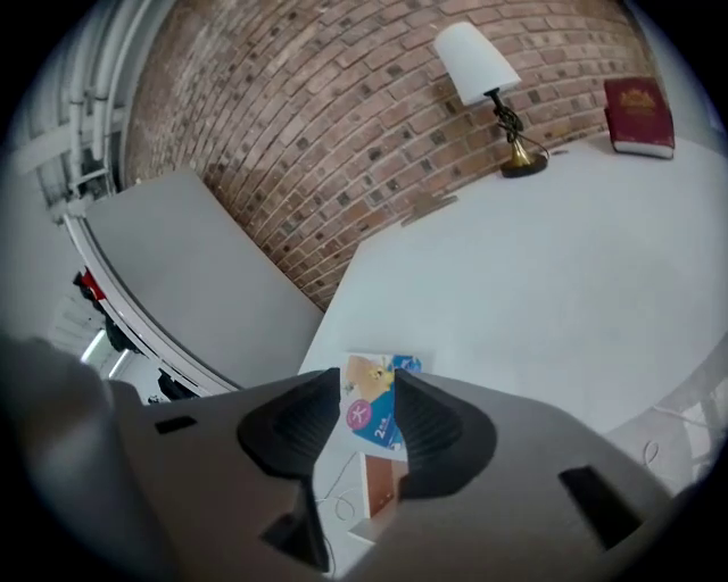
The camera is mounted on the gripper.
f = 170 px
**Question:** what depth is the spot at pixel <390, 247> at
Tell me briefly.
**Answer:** About 458 mm.

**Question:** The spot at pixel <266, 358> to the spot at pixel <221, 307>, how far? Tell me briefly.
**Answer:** ~239 mm

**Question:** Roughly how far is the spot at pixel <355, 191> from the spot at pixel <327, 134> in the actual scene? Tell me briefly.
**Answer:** Straight line: 210 mm.

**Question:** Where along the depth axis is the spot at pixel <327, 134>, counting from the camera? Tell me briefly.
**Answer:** It's roughly 431 mm from the lens.

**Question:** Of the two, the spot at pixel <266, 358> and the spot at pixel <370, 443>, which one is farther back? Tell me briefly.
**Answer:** The spot at pixel <266, 358>.

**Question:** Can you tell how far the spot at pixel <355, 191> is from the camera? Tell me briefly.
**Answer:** I'd say 542 mm.

